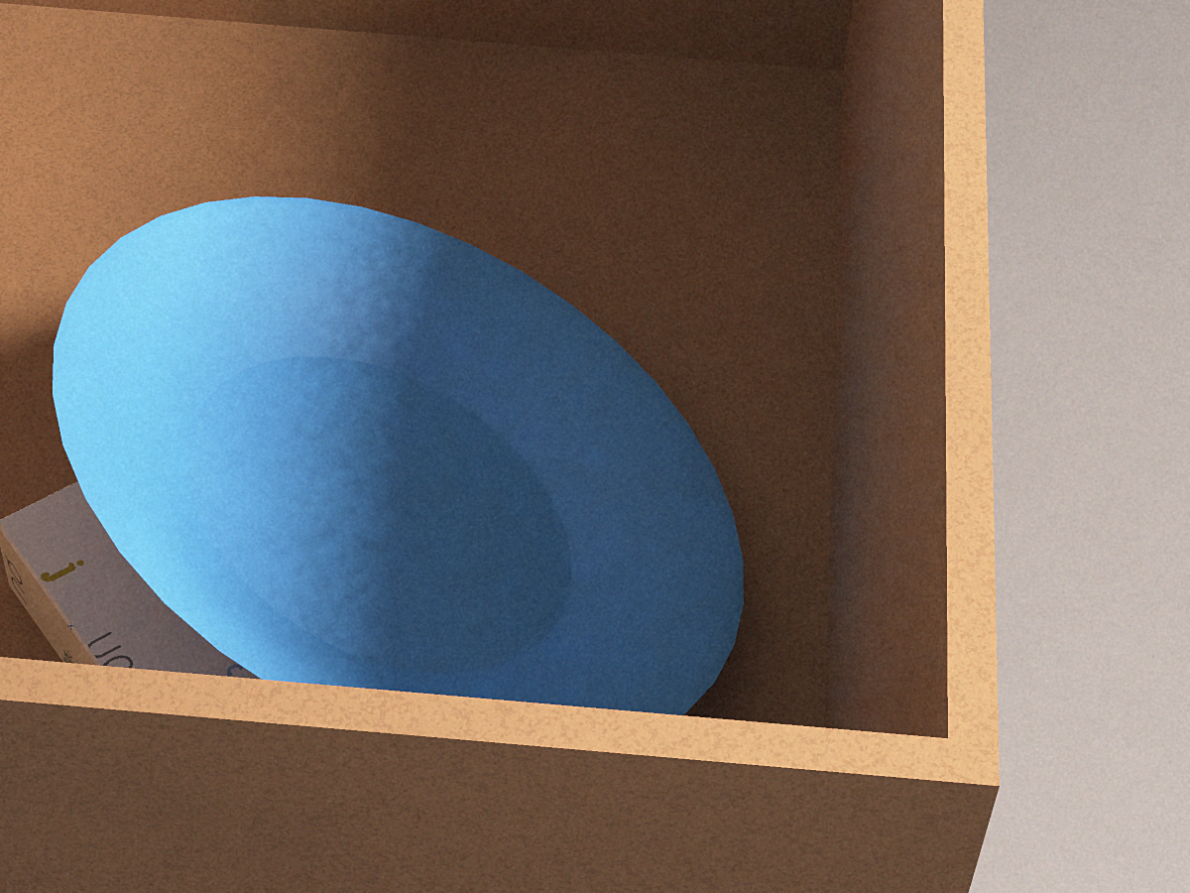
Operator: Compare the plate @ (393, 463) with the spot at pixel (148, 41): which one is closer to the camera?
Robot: The plate @ (393, 463)
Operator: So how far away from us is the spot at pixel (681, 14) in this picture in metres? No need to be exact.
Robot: Approximately 0.80 m
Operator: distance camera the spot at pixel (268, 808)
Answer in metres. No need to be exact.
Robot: Approximately 0.42 m
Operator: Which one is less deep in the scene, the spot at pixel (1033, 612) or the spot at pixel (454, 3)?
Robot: The spot at pixel (454, 3)
